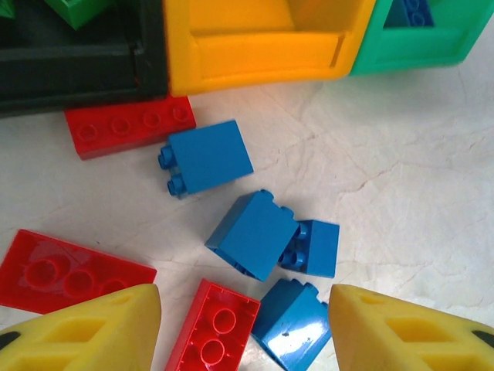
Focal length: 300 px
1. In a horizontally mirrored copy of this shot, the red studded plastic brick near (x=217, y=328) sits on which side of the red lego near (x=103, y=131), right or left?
left
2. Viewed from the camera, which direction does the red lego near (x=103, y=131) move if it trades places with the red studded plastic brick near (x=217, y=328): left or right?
right
